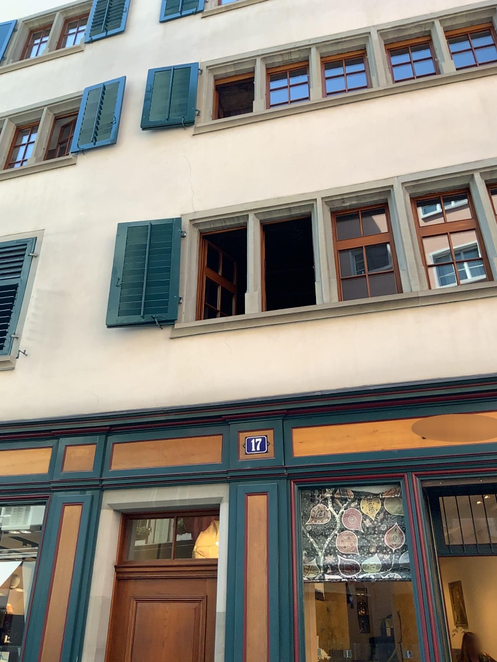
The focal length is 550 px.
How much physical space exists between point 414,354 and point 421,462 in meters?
0.94

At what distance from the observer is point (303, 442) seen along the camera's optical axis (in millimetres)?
4727

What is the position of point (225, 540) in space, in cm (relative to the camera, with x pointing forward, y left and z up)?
(457, 20, -175)

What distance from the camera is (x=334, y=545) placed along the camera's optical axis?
4.43 m

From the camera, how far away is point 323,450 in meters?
4.65

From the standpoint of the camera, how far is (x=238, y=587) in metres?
4.35

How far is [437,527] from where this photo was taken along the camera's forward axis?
420 cm

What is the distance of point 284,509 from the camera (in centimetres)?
455

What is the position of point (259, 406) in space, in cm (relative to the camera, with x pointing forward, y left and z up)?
(488, -8, -68)

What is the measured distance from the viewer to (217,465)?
4852 millimetres

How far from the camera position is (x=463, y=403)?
445 centimetres

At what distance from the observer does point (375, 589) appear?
13.9 ft

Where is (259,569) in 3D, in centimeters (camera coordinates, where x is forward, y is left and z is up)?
(434, -7, -188)

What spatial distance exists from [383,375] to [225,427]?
57.7 inches
